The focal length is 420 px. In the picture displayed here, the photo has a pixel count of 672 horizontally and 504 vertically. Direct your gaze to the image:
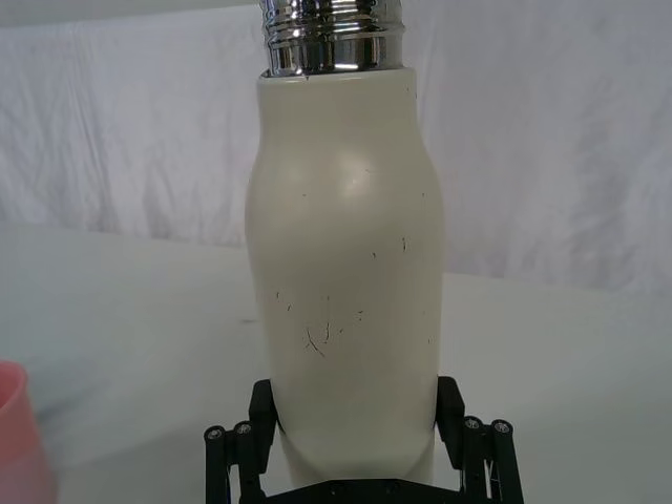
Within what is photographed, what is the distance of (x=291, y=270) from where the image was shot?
11.8 cm

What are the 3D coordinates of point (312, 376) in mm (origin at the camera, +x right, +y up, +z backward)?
(-9, -38, -134)

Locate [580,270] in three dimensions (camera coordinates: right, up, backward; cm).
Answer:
(29.0, -1.4, -49.7)

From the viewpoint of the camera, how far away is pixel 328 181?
0.11 m

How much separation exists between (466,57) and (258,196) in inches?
16.51

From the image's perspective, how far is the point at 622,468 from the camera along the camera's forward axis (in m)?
0.25

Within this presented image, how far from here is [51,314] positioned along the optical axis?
43.7cm

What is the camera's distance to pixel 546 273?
0.51 m

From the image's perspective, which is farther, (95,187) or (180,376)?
(95,187)

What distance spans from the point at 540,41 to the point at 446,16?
10.1 cm

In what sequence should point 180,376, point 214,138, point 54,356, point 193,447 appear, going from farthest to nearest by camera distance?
point 214,138 → point 54,356 → point 180,376 → point 193,447

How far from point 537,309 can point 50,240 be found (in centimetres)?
70.6

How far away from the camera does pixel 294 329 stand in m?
0.13

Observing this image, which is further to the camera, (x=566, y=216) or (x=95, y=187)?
(x=95, y=187)

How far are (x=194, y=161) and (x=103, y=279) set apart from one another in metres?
0.21

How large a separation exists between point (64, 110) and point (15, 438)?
63.0 cm

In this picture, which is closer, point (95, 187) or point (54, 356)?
point (54, 356)

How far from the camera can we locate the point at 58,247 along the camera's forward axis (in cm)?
62.5

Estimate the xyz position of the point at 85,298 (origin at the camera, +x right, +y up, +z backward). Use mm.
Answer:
(-290, -46, -467)

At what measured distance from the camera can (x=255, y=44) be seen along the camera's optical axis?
0.52m

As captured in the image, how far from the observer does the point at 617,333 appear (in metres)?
0.38

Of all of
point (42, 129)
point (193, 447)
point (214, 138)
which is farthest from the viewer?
point (42, 129)

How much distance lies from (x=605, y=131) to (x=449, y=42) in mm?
192
